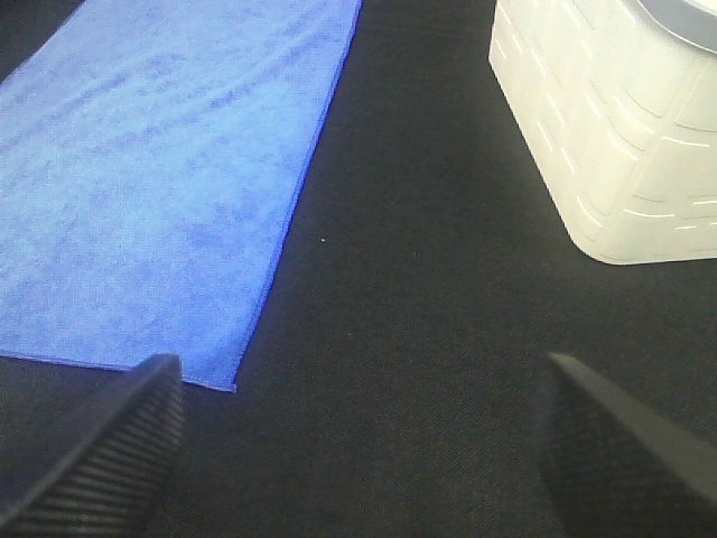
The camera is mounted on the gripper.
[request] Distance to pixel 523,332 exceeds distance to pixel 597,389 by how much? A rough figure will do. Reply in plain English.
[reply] Pixel 523,332 sits deeper in the scene than pixel 597,389, by 31 cm.
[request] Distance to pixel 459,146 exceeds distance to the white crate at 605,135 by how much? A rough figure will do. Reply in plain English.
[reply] Pixel 459,146 sits deeper in the scene than the white crate at 605,135, by 16 cm.
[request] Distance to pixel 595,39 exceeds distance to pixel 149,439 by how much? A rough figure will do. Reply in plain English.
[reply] Pixel 595,39 sits deeper in the scene than pixel 149,439, by 28 cm.
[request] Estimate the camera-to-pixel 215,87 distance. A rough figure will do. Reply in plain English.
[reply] In this image, the depth of pixel 215,87 is roughly 58 cm.
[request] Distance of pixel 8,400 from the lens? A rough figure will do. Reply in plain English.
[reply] The estimated depth of pixel 8,400 from the camera is 37 cm.
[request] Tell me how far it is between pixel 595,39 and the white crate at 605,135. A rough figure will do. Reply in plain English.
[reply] A straight line from pixel 595,39 to the white crate at 605,135 would be 6 cm long.
